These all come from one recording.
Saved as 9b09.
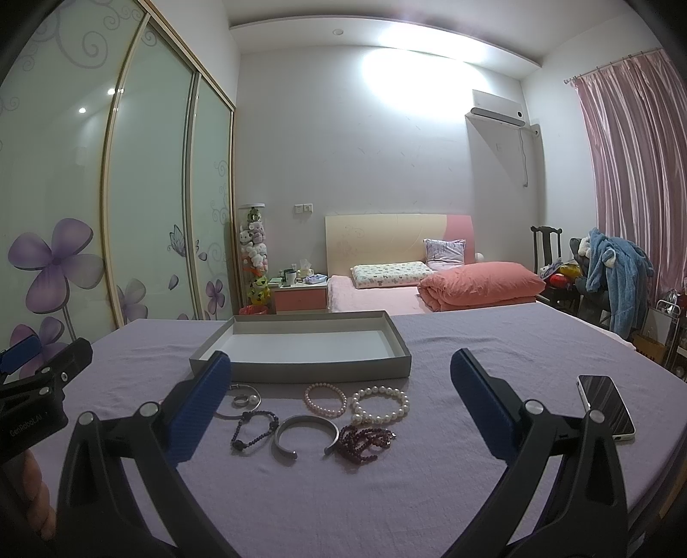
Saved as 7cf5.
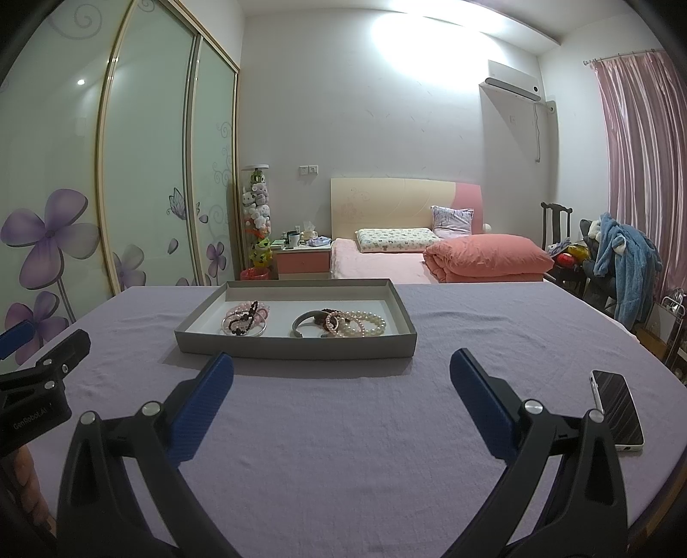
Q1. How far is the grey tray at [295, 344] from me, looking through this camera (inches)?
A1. 11.9

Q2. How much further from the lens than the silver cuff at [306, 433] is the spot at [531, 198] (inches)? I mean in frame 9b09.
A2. 84.5

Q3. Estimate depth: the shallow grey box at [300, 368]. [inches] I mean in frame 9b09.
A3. 13.0

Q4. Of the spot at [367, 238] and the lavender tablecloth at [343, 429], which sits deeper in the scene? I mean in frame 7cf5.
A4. spot at [367, 238]

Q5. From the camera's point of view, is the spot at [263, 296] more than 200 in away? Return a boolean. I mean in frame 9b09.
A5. false

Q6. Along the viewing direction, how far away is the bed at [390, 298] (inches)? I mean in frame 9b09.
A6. 66.8

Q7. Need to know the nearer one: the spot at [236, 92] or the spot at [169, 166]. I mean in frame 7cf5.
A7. spot at [169, 166]

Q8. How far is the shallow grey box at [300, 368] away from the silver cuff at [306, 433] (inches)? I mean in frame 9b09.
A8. 3.9

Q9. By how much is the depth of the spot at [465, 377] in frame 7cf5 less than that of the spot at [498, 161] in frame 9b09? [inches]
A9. 87.1

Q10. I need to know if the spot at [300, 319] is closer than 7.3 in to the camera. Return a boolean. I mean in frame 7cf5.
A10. false

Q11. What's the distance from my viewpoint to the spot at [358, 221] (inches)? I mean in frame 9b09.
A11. 90.9

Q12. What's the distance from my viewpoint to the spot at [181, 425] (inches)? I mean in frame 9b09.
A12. 2.4

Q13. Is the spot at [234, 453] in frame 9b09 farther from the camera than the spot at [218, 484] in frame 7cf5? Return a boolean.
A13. true

